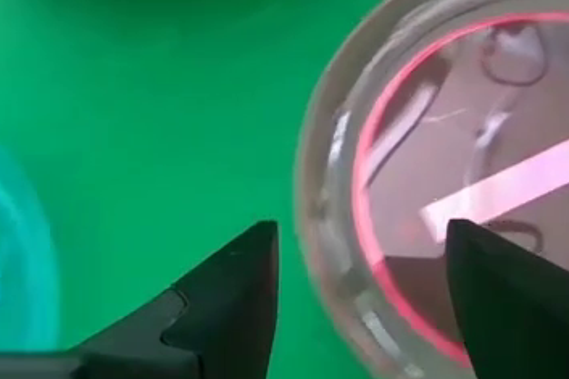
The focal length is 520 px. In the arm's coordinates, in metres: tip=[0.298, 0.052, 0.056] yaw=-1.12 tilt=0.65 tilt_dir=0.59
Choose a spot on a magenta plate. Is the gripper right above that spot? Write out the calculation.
Magenta plate: at (550, 171)
Where the gripper would land: (365, 274)
Offset right in the picture ≈ 0.059 m
Offset up in the picture ≈ 0.030 m
Picture right, in the arm's axes = (cos(yaw), sin(yaw)) = (cos(-1.12), sin(-1.12)) = (0.436, -0.900)
Picture up, in the arm's axes = (-sin(yaw), cos(yaw)) = (0.900, 0.436)
Move = offset right * picture right + offset up * picture up = 0.059 * (0.436, -0.900) + 0.030 * (0.900, 0.436) = (0.053, -0.040) m
Goal = tip + move = (0.298, 0.052) + (0.053, -0.040) = (0.351, 0.012) m
Distance to move = sqrt(0.053^2 + (-0.040)^2) = 0.066 m
Lined up (within 0.02 m)? 0.066 >= 0.02, so no
